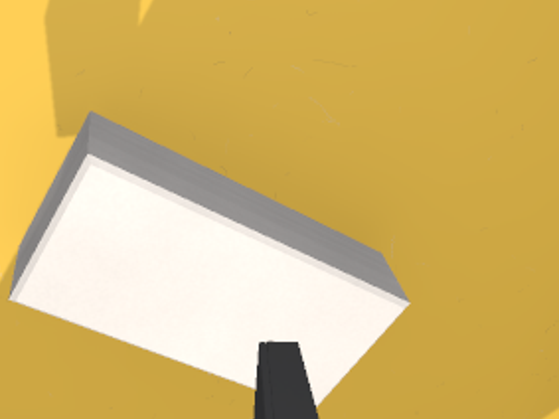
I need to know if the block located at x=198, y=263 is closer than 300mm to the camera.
yep
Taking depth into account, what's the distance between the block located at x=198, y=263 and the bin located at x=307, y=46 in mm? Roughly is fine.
about 42mm
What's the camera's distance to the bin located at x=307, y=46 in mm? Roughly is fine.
about 125mm
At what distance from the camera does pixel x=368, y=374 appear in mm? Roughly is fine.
about 170mm
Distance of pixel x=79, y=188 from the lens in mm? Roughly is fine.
about 108mm
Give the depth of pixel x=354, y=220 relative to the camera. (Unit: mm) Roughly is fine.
about 146mm
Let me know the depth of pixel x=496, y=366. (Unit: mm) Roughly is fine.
about 177mm
